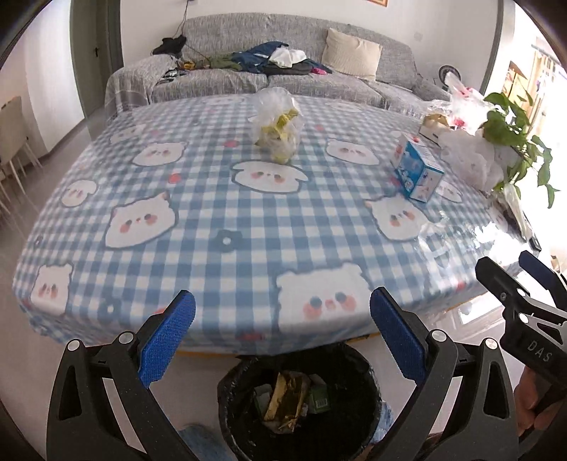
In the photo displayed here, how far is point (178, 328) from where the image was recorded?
0.086 metres

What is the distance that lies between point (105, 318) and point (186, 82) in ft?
3.720

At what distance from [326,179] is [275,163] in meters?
0.079

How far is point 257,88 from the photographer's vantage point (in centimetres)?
90.9

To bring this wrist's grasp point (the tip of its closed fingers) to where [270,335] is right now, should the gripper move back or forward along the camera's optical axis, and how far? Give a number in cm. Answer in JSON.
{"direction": "forward", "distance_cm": 5.2}

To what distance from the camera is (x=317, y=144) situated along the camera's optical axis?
365 millimetres

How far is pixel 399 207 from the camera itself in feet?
0.923

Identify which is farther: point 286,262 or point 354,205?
point 354,205

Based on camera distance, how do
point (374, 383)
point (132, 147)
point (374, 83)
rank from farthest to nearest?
point (374, 83), point (132, 147), point (374, 383)

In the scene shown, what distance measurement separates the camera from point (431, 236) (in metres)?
0.254

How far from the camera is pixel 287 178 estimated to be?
29.3cm

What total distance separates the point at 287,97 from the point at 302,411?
642mm

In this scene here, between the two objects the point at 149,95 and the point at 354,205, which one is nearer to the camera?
the point at 354,205

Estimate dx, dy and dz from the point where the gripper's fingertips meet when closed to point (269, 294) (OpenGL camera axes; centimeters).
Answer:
(-1.0, -2.0, -6.0)

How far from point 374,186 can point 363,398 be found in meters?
0.384

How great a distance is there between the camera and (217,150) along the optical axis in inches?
12.83

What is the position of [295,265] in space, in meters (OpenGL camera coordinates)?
(0.013, -0.032, -0.211)

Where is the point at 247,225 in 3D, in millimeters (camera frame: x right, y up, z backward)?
(-37, 8, -236)

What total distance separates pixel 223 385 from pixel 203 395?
0.290 metres

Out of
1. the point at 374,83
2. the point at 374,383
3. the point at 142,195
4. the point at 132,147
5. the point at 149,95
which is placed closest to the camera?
the point at 142,195

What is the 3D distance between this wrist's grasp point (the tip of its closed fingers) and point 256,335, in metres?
0.079

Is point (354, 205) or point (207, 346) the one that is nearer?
point (207, 346)

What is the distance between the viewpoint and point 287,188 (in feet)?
0.919

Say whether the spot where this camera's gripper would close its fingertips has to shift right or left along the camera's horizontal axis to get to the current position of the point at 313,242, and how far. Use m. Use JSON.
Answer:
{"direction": "right", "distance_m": 0.034}

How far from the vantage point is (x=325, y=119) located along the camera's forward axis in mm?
450

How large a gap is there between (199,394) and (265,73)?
1411mm

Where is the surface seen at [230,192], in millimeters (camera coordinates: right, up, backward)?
(-64, 51, -267)
